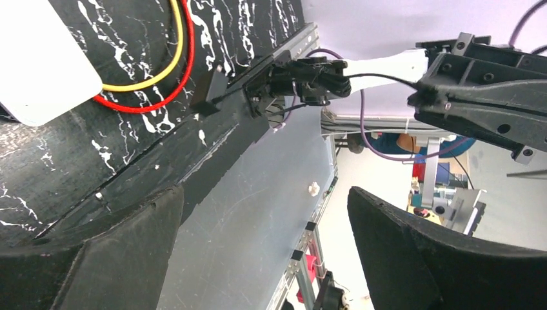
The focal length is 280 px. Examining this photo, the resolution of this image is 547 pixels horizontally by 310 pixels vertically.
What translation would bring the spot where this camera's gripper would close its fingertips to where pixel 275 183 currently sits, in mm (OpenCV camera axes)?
(19, 41, 496)

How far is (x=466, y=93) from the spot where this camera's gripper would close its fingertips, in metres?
0.15

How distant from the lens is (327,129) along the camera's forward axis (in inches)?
35.63

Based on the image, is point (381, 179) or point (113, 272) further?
point (381, 179)

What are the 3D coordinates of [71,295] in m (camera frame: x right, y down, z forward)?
(-0.047, 0.033, 0.065)

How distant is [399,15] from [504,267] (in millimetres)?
742

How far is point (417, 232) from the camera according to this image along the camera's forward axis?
8.3 centimetres

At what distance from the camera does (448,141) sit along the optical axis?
2.609 ft

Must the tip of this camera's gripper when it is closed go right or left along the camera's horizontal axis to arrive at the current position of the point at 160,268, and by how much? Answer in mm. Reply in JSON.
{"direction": "left", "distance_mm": 44}

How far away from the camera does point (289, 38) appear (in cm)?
63.8

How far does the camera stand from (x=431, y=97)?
0.592 ft

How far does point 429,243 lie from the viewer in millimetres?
75

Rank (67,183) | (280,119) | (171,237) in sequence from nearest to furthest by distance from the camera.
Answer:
(171,237) → (67,183) → (280,119)

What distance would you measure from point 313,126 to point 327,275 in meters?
0.54

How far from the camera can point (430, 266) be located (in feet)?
0.24

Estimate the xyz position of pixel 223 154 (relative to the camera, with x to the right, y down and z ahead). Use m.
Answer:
(-0.075, -0.006, 0.467)

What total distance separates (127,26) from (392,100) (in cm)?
68.4

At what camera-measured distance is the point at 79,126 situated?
26.9 cm

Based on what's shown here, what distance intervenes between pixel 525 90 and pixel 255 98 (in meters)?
0.39

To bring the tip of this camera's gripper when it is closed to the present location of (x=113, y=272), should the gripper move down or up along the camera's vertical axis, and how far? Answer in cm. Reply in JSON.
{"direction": "down", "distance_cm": 1.7}

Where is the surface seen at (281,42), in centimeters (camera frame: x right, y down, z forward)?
(2.9, -25.3, 61.1)

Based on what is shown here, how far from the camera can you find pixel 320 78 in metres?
0.49

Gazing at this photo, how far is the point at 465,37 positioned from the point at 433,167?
2.107 feet

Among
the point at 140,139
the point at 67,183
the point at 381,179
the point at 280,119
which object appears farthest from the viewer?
the point at 381,179

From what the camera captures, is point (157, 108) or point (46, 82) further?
point (157, 108)

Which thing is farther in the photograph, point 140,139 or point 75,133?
point 140,139
